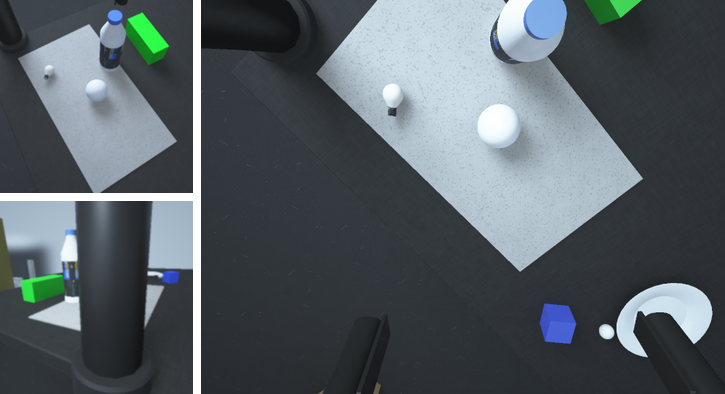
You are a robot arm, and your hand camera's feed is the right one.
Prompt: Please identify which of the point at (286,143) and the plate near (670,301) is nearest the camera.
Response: The plate near (670,301) is closer.

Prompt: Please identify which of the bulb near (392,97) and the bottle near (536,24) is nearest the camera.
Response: The bottle is closer.

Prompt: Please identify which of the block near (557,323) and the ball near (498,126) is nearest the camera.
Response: The ball is closer.

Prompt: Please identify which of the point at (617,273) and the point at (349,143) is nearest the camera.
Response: The point at (349,143) is closer.

